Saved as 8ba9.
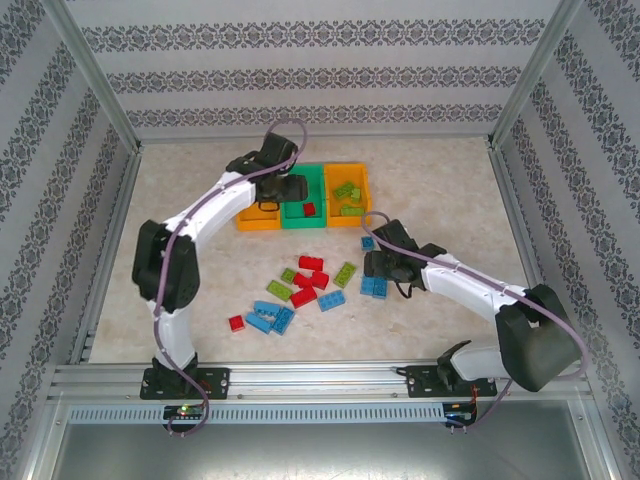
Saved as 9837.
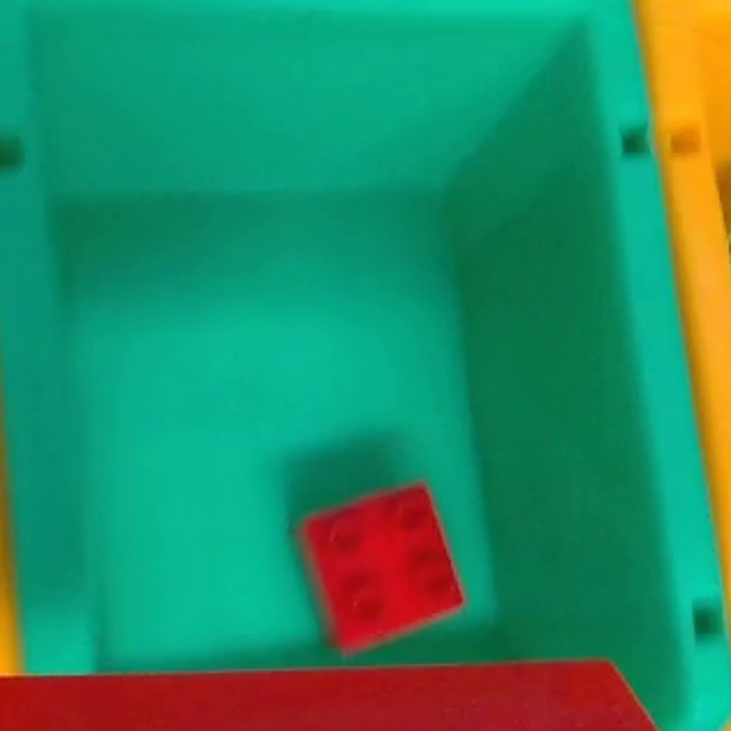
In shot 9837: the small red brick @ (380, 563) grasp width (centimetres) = 3.2
